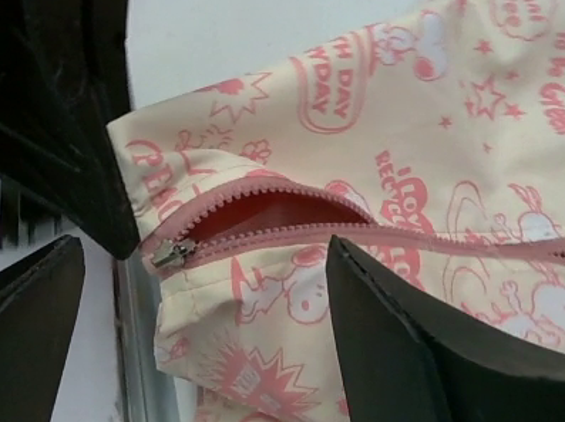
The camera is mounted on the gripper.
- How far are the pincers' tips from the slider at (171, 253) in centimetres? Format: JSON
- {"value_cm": 5.6}
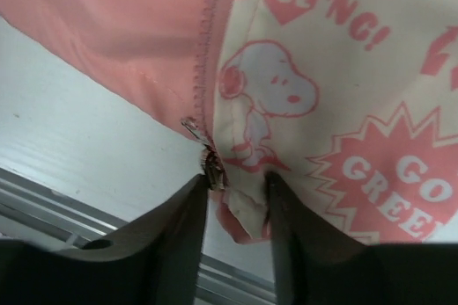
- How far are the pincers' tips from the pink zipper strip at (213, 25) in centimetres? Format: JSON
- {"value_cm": 6.7}
